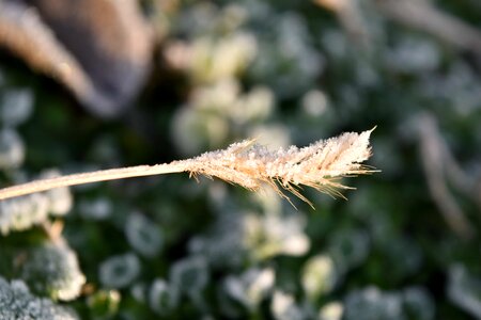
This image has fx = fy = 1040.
### Does the gap between the lens and the frosted leaf at pixel (52, 271) exceed 0.6 metres?
no

### camera to pixel (458, 172) distance pls
Report lengths in m.
0.394

### Measure the frosted leaf at pixel (52, 271) to pixel (137, 211), straight line. Report lengths in m.
0.062

